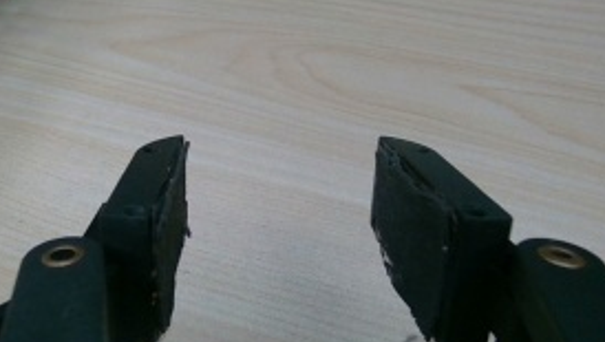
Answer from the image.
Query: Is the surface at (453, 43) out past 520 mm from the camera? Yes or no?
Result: No
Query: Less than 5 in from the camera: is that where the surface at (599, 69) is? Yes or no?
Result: No
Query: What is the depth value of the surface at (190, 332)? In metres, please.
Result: 0.143 m
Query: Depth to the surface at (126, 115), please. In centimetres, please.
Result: 18.9 cm
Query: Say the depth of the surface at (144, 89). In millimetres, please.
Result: 197 mm
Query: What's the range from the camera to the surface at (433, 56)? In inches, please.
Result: 8.8 in
